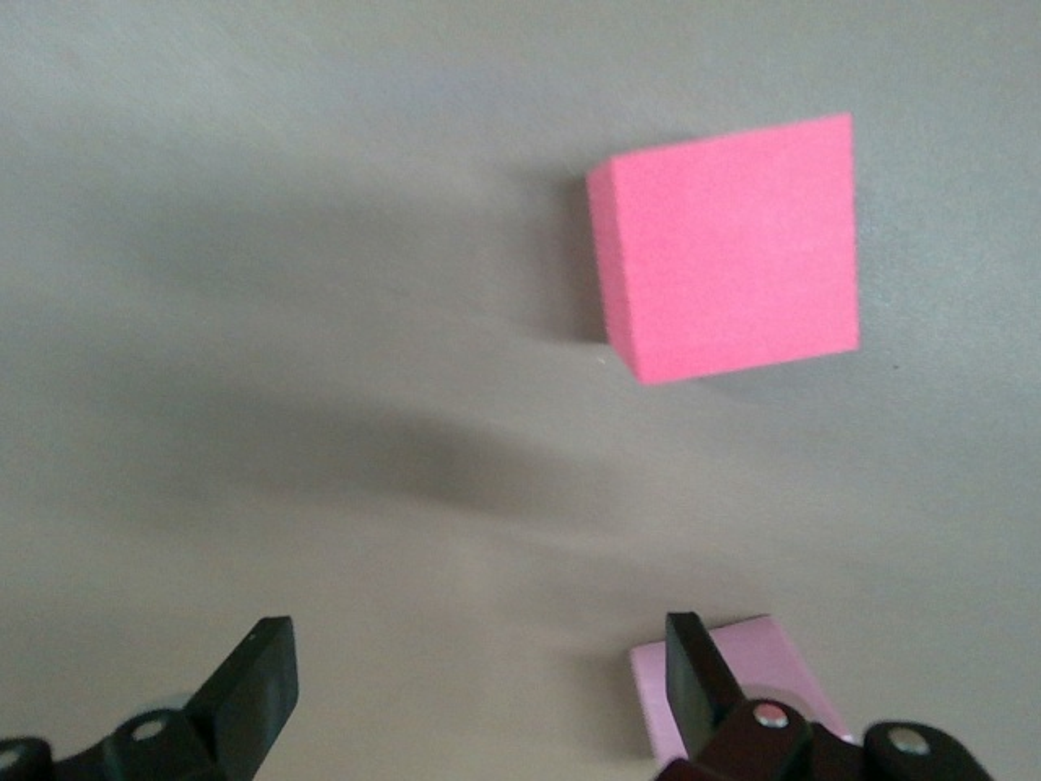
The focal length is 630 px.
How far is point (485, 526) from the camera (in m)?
0.246
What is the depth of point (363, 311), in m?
0.225
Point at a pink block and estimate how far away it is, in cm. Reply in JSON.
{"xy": [724, 235], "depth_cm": 16.0}
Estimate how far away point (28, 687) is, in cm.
26.8
